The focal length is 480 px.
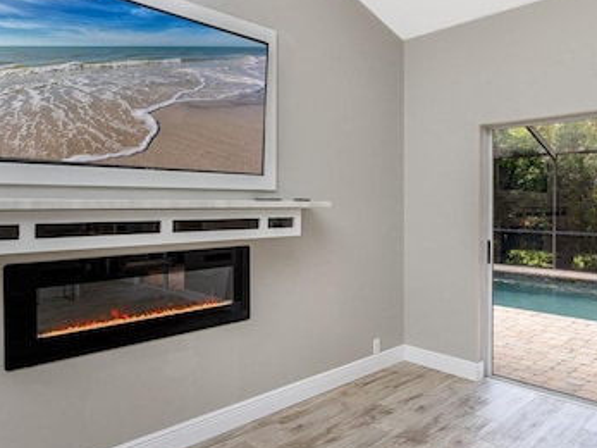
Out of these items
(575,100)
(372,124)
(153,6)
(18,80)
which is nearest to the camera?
(18,80)

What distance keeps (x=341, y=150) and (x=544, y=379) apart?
2.38 meters

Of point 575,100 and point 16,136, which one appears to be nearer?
point 16,136

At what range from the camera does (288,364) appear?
11.3 feet

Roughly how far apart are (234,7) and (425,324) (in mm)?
2953

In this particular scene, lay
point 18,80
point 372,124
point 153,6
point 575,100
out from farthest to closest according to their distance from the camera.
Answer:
point 372,124, point 575,100, point 153,6, point 18,80

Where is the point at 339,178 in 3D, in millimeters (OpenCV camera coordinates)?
(333, -359, 3730)

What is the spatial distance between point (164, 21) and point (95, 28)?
0.39 m

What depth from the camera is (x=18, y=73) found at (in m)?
2.24

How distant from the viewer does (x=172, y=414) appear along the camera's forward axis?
9.32ft

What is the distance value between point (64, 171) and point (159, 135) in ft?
1.74

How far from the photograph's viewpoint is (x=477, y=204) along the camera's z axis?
3.79 m

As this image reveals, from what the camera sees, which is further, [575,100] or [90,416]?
[575,100]

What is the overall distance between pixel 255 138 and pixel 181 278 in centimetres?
100

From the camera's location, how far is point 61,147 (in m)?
2.38

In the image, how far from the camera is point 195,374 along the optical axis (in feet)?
9.65

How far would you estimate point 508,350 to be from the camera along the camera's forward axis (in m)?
3.89

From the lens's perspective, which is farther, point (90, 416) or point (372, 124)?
point (372, 124)

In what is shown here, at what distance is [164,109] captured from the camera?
272cm

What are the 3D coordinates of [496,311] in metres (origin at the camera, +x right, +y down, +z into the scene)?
(1.64, 0.71, 3.86)

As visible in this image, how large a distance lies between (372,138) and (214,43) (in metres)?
1.60

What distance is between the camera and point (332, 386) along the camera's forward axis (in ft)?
12.2

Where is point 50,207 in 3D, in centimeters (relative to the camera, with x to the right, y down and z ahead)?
(-107, -7, 217)
